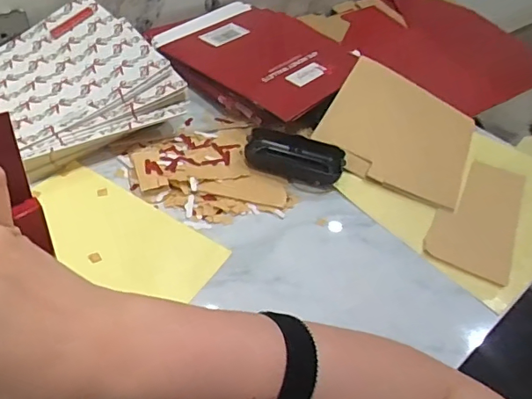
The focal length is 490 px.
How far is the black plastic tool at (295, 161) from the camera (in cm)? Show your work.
Edges: (245, 144), (342, 172)
True size across the view: about 11.7 cm
Apparent size = sqrt((342 - 245)^2 + (172 - 144)^2) = 101 px
Distance from the camera = focal length * true size / apparent size = 490 * 11.7 / 101 = 56.8 cm
